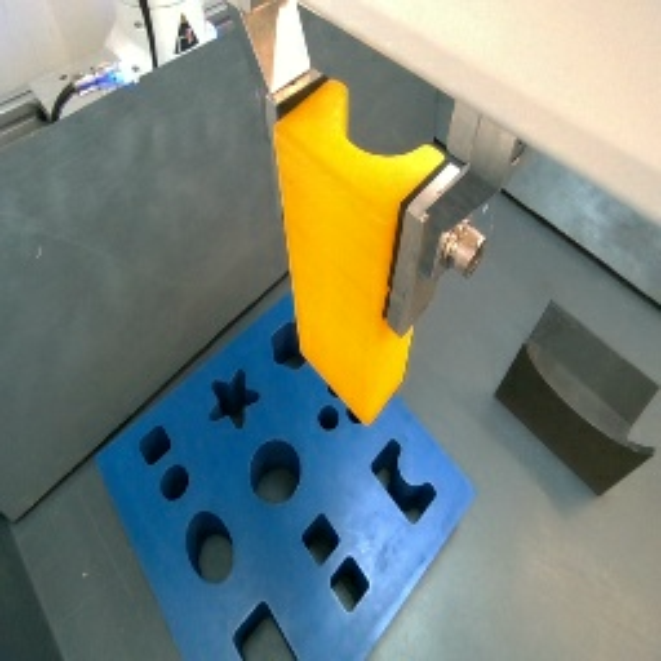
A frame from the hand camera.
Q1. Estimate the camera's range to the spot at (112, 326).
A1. Around 15.1 in.

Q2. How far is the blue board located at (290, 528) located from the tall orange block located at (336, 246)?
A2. Around 9.2 in.

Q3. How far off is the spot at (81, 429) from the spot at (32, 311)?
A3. Around 3.7 in.

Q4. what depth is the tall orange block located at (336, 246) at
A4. Around 5.2 in.

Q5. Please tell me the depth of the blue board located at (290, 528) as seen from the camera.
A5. Around 12.6 in.

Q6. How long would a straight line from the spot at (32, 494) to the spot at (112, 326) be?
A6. Around 5.2 in.

